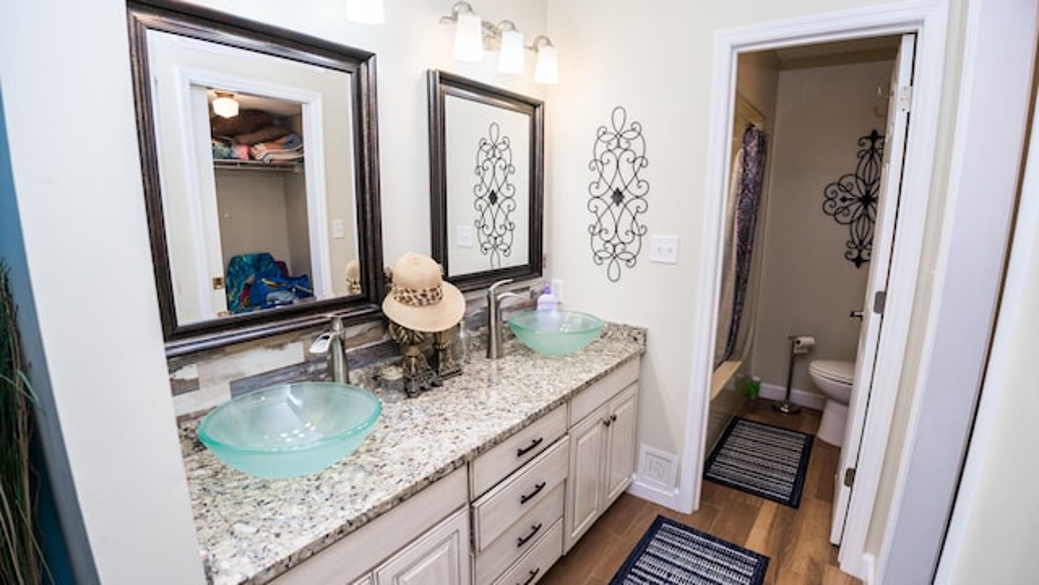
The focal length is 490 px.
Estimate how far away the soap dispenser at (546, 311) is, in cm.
234.8
